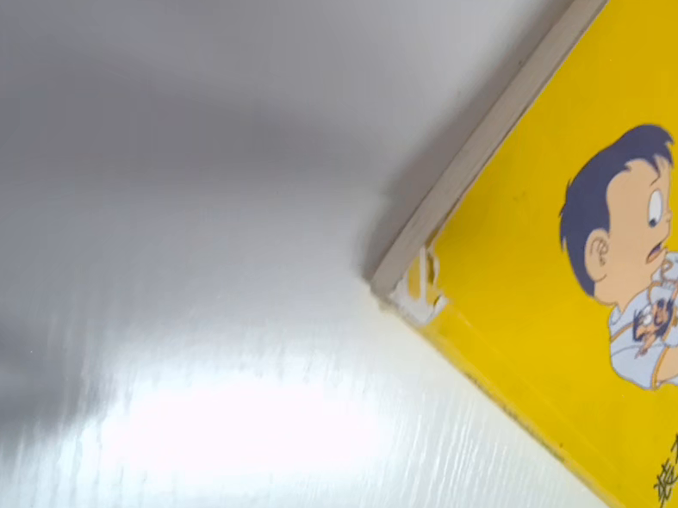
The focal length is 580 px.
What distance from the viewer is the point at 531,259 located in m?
0.147

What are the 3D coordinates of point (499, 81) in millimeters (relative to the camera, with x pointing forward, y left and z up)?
(143, -42, 42)

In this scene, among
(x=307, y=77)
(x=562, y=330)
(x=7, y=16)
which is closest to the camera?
(x=7, y=16)

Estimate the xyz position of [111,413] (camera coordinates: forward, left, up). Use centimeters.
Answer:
(12.6, 4.5, -3.0)

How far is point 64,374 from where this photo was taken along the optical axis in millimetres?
120

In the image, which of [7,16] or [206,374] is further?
[206,374]

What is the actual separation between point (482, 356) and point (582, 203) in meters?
0.047

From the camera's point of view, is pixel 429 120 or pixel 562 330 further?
pixel 562 330

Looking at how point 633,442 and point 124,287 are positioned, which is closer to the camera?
point 124,287

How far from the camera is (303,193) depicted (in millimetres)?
131

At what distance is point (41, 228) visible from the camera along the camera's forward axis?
4.41 inches

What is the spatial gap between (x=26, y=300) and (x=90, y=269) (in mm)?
12

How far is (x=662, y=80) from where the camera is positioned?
0.152 metres

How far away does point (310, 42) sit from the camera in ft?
0.403

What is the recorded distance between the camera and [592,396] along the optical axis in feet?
0.562

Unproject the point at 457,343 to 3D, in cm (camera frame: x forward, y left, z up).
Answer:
(14.4, -3.1, -2.1)

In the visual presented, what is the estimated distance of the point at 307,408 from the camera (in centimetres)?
14.5

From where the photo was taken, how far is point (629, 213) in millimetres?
159

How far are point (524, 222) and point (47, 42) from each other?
0.108 meters

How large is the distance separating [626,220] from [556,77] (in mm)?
49

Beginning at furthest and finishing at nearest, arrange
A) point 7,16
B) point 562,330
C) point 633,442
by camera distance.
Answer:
point 633,442 → point 562,330 → point 7,16

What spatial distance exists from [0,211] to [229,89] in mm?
45

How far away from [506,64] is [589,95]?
0.023m
